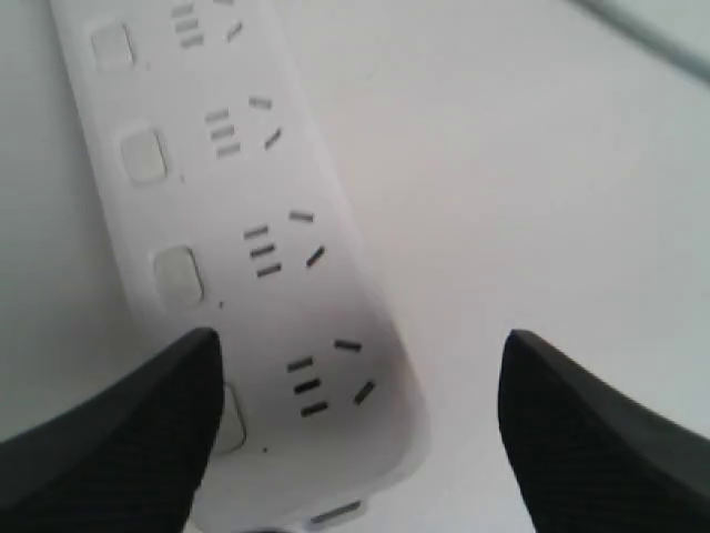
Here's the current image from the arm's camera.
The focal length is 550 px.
Along the tool's pointing axis, how far past the tip is the power strip at pixel (235, 239)? -> roughly 5.3 cm
To get my fingers lined up with the power strip at pixel (235, 239), which way and how far do I move sideways? -> left 3.6 cm
